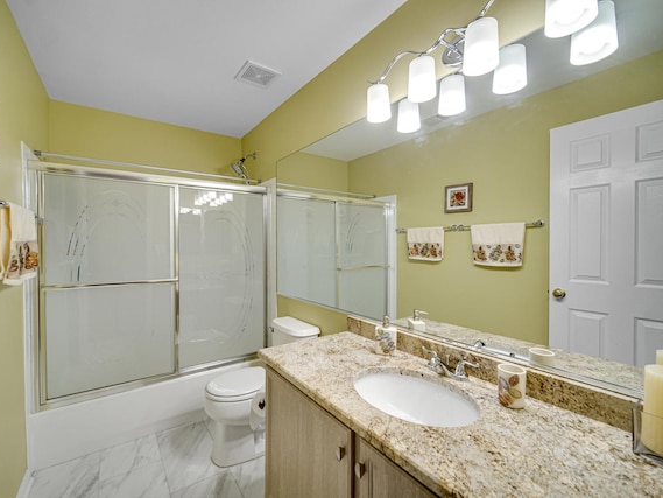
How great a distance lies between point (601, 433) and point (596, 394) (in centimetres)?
10

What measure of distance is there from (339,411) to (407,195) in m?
0.94

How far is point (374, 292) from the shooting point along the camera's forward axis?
152 cm

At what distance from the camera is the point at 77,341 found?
186 centimetres

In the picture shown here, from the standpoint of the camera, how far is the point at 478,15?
3.51ft

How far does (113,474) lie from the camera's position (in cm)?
161

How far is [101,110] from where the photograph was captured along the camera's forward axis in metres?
2.29

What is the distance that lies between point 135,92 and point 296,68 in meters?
1.26

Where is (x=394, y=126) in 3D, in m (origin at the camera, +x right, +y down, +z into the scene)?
(0.31, -0.61, 1.43)

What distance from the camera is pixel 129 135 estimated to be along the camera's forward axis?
2.42 meters

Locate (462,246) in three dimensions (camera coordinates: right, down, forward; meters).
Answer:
(0.51, -0.01, 1.15)

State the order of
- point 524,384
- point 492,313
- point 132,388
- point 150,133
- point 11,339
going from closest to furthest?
1. point 524,384
2. point 492,313
3. point 11,339
4. point 132,388
5. point 150,133

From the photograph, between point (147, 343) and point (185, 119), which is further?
point (185, 119)

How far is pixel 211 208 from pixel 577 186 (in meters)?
2.31

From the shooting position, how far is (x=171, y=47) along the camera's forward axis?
161 cm

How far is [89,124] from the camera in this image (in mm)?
2243

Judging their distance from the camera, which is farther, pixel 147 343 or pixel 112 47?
pixel 147 343

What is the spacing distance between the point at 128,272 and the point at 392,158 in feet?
6.58

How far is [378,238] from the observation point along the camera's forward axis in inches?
59.1

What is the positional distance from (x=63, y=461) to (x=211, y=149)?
2648 millimetres

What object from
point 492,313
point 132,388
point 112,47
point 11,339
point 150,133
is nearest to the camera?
point 492,313

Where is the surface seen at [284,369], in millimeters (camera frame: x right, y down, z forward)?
(-184, 462, 1085)

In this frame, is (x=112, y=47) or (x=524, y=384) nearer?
(x=524, y=384)
